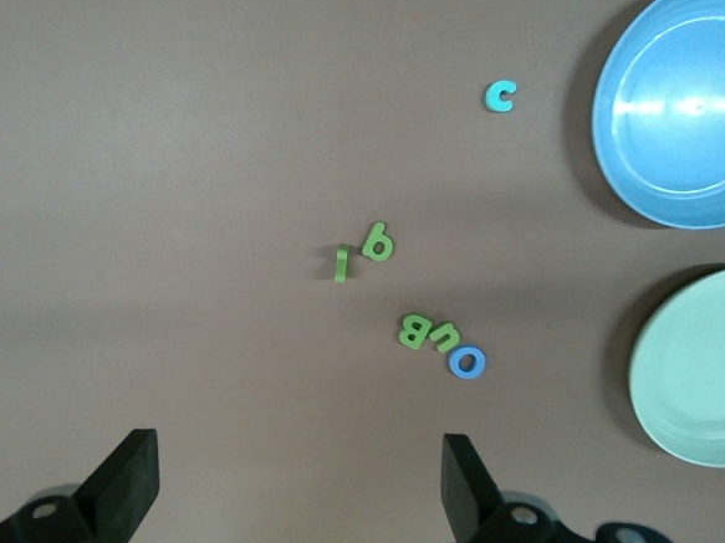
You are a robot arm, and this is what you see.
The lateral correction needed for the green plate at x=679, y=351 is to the right.
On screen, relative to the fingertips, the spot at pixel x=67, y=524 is lower.
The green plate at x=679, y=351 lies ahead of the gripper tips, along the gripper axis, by 28.8 centimetres.
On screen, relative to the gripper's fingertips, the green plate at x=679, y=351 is higher.
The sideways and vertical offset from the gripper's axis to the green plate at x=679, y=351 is 34.1 centimetres right and 3.5 centimetres down.
